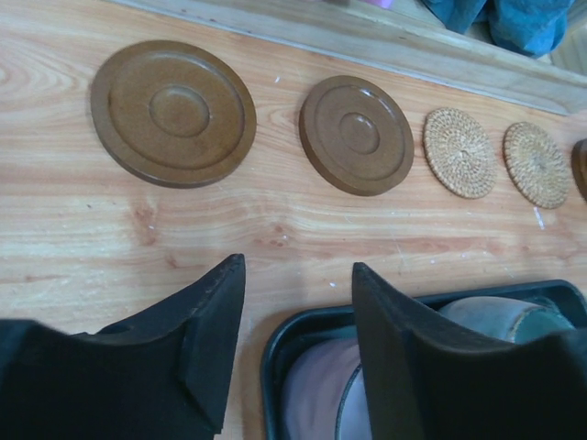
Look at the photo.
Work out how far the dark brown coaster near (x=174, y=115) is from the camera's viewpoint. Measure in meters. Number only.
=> 0.248
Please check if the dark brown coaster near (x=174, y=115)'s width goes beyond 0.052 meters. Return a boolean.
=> True
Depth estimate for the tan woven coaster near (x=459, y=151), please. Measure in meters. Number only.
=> 0.358
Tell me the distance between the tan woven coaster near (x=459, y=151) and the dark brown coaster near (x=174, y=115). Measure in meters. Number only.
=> 0.272
